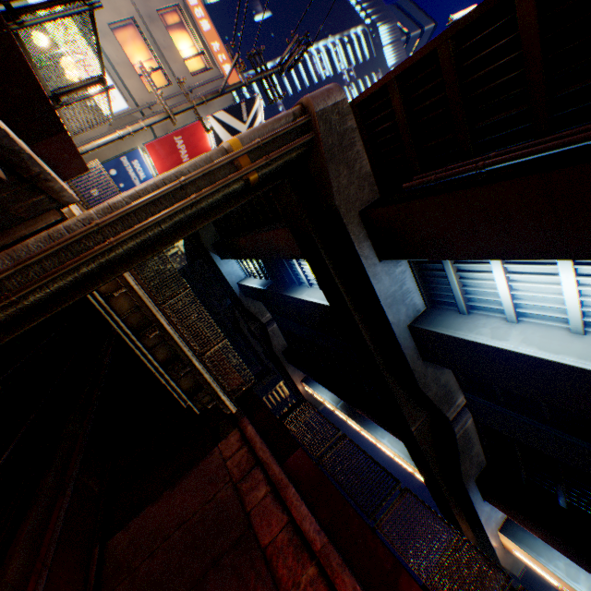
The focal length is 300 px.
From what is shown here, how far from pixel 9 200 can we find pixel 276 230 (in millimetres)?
12444

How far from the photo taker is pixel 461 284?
450 inches

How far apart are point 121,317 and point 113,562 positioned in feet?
26.6

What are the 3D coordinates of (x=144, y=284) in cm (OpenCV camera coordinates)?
(-586, -41, 1146)

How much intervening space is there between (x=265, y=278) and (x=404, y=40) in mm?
75067

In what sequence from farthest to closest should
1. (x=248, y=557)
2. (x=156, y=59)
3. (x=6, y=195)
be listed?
1. (x=156, y=59)
2. (x=248, y=557)
3. (x=6, y=195)

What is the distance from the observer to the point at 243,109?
21188 millimetres

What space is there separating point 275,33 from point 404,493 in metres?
63.7

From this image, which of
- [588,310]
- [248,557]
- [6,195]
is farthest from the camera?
[588,310]

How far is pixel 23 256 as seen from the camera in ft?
24.0

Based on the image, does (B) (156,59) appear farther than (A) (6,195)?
Yes

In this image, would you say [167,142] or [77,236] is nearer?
[77,236]

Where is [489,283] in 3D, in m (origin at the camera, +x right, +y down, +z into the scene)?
(6.87, -0.41, 10.45)

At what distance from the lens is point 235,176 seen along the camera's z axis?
29.8 ft

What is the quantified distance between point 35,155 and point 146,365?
2159 centimetres

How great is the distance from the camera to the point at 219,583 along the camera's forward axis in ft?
23.7

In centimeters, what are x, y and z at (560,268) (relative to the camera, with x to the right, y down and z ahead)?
(716, -74, 800)

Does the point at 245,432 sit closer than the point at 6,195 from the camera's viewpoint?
No

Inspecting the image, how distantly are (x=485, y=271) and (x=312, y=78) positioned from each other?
5678 cm

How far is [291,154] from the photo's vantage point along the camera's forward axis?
399 inches

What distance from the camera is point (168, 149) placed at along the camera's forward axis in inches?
768

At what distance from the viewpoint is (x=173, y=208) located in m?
8.41

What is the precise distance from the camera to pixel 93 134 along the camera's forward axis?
55.2 ft
